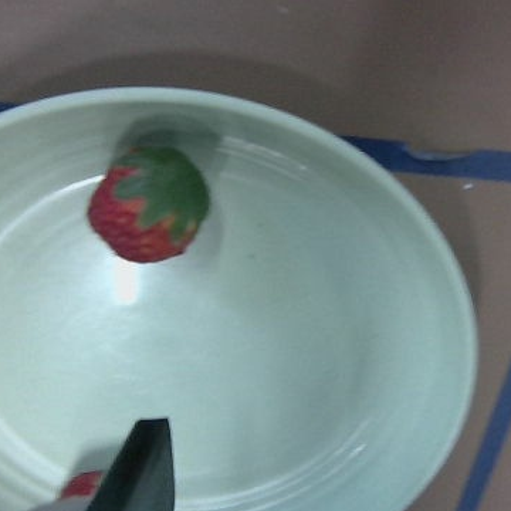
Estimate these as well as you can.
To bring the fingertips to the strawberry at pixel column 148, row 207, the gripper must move 5.8 centimeters to the left, 5.0 centimeters up and 2.7 centimeters forward.
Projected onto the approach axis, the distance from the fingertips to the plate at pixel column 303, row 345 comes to 7.2 centimeters.
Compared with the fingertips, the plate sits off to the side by 2.0 centimeters to the left.
